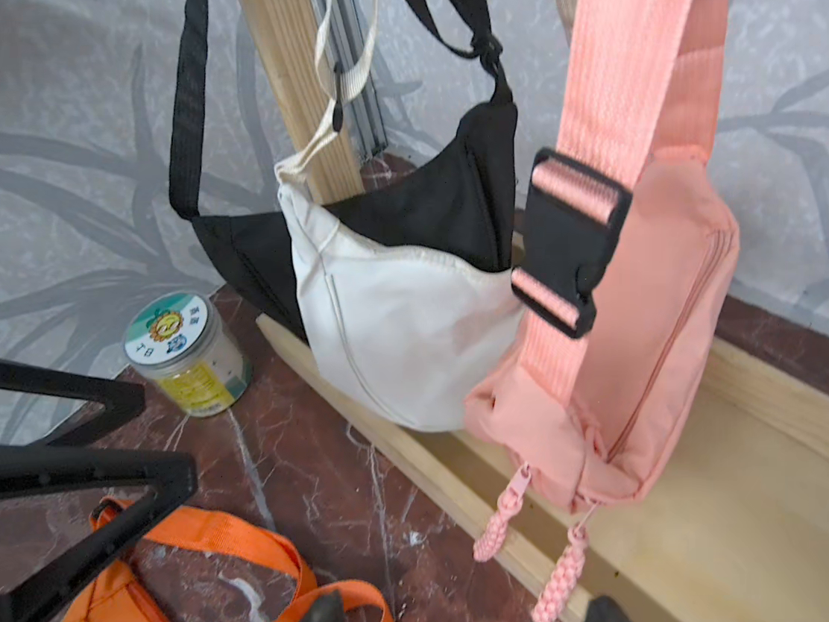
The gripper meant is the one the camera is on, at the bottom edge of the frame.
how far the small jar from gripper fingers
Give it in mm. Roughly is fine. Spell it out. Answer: four hundred seventeen millimetres
